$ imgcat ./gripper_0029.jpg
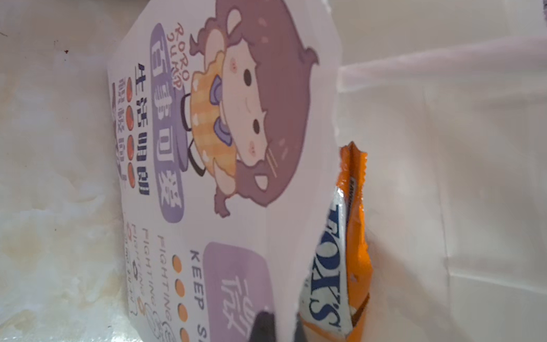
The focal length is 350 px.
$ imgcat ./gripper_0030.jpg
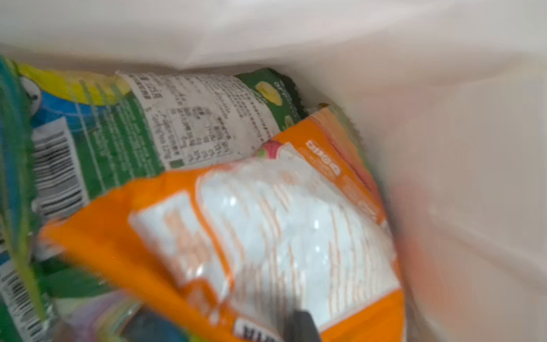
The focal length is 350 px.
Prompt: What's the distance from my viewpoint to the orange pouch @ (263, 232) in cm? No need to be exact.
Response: 9 cm.

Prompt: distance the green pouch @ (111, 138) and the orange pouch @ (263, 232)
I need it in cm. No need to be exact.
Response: 6 cm.

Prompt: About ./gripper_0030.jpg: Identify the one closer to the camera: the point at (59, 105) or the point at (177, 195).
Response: The point at (177, 195).

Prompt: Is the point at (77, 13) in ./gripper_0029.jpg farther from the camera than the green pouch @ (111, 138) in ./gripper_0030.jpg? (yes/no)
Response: Yes.

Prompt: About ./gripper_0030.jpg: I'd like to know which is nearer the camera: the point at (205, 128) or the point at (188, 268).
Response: The point at (188, 268).

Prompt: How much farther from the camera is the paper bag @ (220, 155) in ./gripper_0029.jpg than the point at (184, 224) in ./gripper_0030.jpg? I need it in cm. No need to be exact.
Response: 4 cm.

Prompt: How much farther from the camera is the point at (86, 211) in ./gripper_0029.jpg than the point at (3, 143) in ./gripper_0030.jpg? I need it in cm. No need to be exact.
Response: 19 cm.

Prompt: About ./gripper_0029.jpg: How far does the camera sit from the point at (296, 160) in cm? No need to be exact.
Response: 9 cm.

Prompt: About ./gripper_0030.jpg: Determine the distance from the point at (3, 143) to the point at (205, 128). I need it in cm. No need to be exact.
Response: 6 cm.

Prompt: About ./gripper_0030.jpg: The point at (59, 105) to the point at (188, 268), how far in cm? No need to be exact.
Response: 7 cm.

